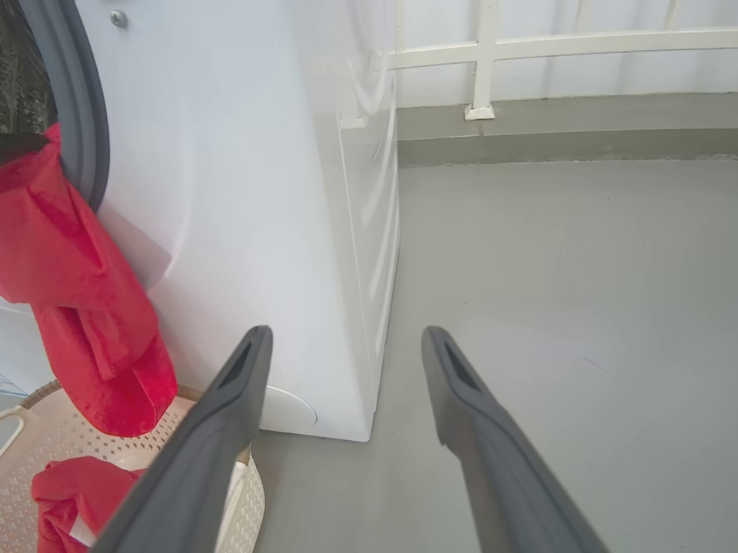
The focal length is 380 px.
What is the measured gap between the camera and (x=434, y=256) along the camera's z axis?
0.777 meters

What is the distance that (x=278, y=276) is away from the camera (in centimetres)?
28.4

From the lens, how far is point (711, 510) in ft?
1.296

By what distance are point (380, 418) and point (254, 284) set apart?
30.0 cm

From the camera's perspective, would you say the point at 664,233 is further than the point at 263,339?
Yes

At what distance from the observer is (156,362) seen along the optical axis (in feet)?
1.051

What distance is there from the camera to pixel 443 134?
3.486 ft

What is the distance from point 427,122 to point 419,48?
0.189 m

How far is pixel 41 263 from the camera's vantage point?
0.822 feet

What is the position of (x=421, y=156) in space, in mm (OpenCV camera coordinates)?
(140, -326, 1076)

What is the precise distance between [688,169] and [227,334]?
1114mm

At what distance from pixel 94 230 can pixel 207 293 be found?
9.3 centimetres

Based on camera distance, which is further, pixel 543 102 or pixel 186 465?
pixel 543 102

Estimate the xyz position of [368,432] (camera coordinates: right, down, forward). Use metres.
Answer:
(-0.001, 0.187, 0.440)

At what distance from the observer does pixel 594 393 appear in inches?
20.28

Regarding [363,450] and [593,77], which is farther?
[593,77]

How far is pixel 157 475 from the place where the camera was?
2.32 inches
